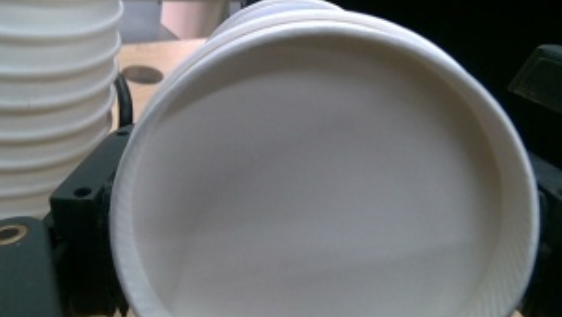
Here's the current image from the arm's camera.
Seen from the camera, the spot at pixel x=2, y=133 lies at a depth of 14.5 centimetres.
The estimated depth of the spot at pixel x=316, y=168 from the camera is 8.1 centimetres.
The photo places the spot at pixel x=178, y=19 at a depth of 227.2 centimetres.
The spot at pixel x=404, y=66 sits 7.3 centimetres from the camera.
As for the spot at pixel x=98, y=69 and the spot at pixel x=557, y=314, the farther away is the spot at pixel x=98, y=69.
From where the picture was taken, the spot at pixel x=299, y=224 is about 8.4 centimetres away.
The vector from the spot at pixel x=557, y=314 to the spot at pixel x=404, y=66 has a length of 6.2 centimetres.
